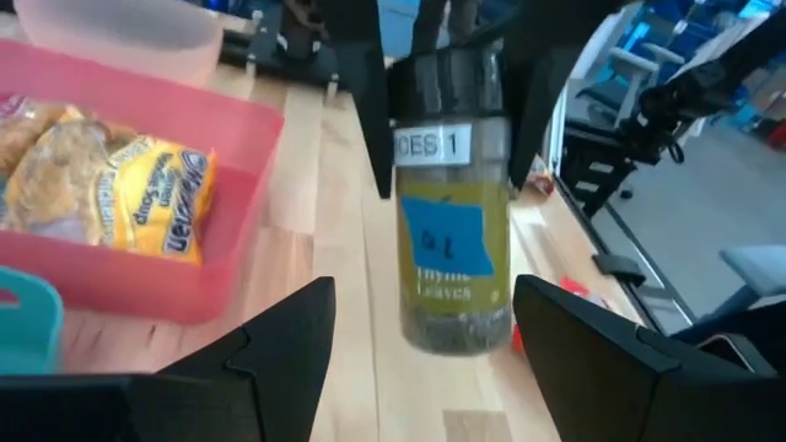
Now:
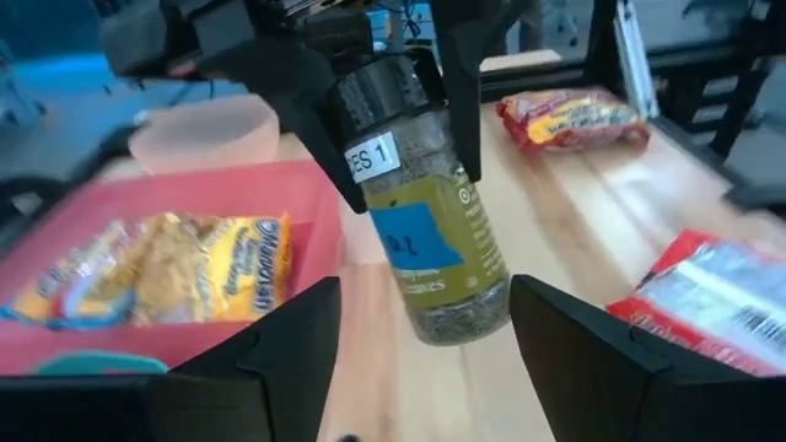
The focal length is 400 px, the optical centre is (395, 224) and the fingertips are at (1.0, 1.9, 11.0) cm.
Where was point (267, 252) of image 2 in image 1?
[189, 188]
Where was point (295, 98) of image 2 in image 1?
[368, 53]
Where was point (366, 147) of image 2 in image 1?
[436, 132]
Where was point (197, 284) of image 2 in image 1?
[96, 200]
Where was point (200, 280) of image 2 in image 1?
[102, 197]
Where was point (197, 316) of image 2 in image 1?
[90, 237]
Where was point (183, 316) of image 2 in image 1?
[72, 233]
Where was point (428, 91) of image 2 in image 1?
[503, 98]
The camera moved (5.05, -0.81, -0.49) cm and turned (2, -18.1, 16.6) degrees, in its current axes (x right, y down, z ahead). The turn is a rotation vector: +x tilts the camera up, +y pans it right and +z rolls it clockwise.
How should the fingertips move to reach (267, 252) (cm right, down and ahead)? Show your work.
Same point in image 1: (189, 188)
Lens distortion: small
Corrected for the turn = (189, 188) rotated by (-2, 18.1, -16.6) degrees = (330, 242)
Shift in x = 330 - 267 = 63 px
Pixels from centre = 330 - 395 = -65 px
Depth = (focal length * move right - pixels from centre * move ahead) / shift = (400 * 5.05 - (-65) * (-0.49)) / 63 = (2020 - 31.85) / 63 = 1988.15 / 63 = 31.6 cm
Right of the camera = (x - centre x) * depth / focal length = (267 - 395) * 31.6 / 400 = -10.1 cm
Down from the camera = (y - centre y) * depth / focal length = (252 - 224) * 31.6 / 400 = 2.2 cm
Offset = (right, down, depth) - fingertips = (-10.1, 2.2, 31.6) - (1.0, 1.9, 11.0) = (-11.1, 0.3, 20.6) cm
Between the fingers? no
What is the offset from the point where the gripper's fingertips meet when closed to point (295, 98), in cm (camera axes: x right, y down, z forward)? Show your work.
Same point in image 1: (368, 53)
Lens distortion: small
Corrected for the turn = (368, 53) rotated by (-2, 18.1, -16.6) degrees = (448, 64)
Shift in x = 448 - 295 = 153 px
Pixels from centre = 448 - 395 = 53 px
Depth = (focal length * move right - pixels from centre * move ahead) / shift = (400 * 5.05 - 53 * (-0.49)) / 153 = (2020 - (-25.97)) / 153 = 2045.97 / 153 = 13.4 cm
Right of the camera = (x - centre x) * depth / focal length = (295 - 395) * 13.4 / 400 = -3.4 cm
Down from the camera = (y - centre y) * depth / focal length = (98 - 224) * 13.4 / 400 = -4.2 cm
Offset = (right, down, depth) - fingertips = (-3.4, -4.2, 13.4) - (1.0, 1.9, 11.0) = (-4.4, -6.1, 2.4) cm
Between the fingers? no
